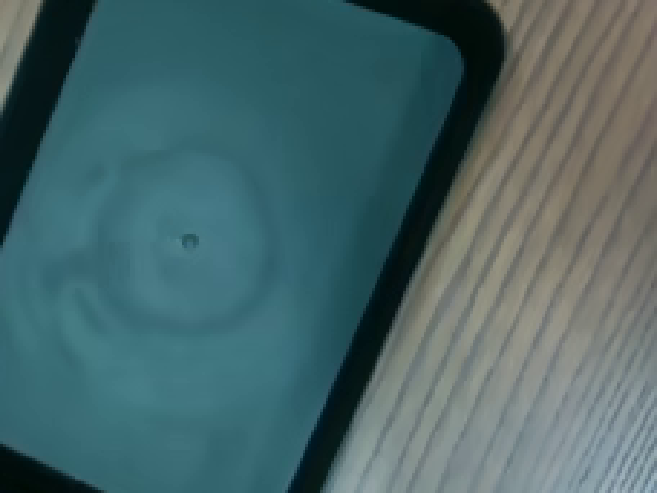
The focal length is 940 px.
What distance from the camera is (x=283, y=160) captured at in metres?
0.428

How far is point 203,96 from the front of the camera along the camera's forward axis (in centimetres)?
42.7

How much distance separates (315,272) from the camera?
42.9 cm

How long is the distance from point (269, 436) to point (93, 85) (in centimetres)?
18.1

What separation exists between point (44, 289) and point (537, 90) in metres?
0.234

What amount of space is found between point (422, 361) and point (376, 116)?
0.358 feet

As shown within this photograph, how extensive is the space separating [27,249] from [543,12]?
0.249 metres

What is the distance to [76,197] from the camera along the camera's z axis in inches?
16.78

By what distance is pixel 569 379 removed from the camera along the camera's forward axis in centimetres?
43.2

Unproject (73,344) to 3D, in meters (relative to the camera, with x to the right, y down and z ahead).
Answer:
(-0.118, 0.046, 0.426)

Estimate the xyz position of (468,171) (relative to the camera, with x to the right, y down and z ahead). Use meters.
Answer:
(0.057, -0.032, 0.431)

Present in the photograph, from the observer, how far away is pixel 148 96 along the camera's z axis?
0.427m

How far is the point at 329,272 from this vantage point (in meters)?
0.429

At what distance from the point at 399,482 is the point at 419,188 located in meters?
0.129

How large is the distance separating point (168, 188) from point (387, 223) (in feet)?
0.322

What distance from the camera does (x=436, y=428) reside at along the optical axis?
0.432 m

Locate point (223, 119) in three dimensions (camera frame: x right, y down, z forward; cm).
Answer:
(-4.8, -5.8, 42.8)

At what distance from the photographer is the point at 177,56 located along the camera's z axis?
0.427 metres
